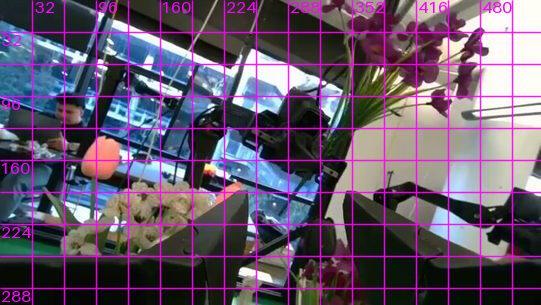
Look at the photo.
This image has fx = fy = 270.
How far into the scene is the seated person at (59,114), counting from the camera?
Around 7 feet

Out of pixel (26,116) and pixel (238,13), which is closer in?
Pixel (26,116)

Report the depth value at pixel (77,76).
Around 10 feet

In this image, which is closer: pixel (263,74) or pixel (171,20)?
Pixel (171,20)

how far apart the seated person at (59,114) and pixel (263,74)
Around 7 feet

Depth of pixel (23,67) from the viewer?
Around 9 feet

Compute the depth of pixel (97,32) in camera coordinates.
Around 9 feet

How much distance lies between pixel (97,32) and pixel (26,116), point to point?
Around 4 feet

